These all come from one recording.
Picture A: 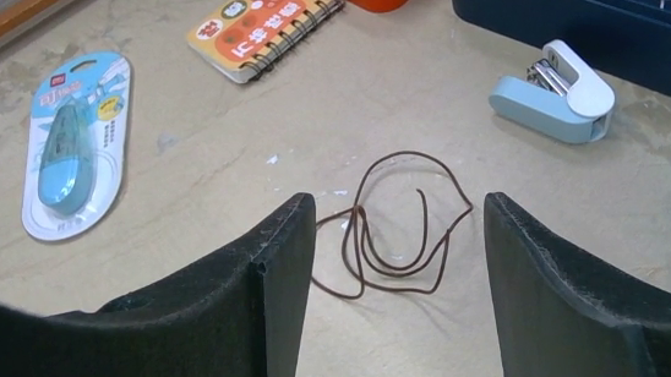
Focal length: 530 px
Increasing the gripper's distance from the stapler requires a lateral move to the left.
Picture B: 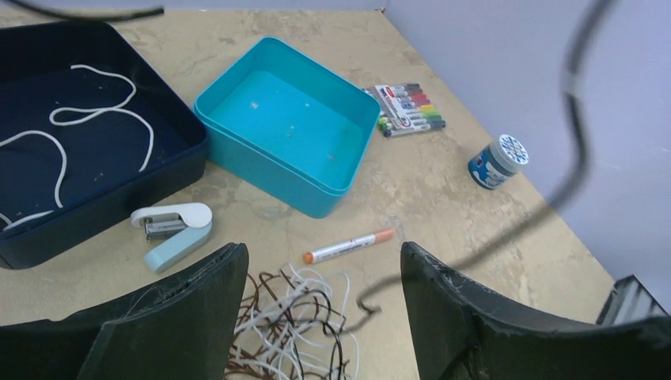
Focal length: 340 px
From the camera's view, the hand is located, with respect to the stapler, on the right.
